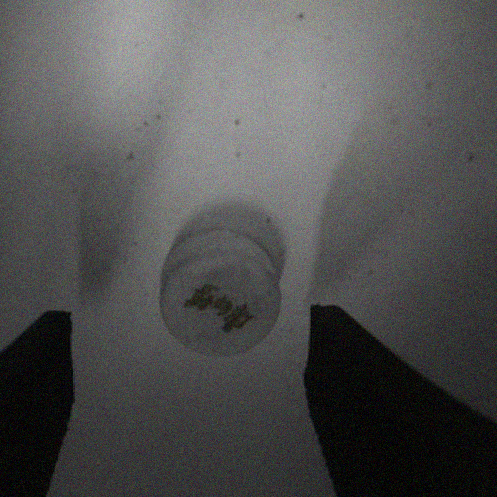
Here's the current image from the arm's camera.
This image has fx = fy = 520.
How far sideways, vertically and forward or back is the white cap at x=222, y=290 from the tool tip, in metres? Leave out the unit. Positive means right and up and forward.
0.01, 0.01, 0.01
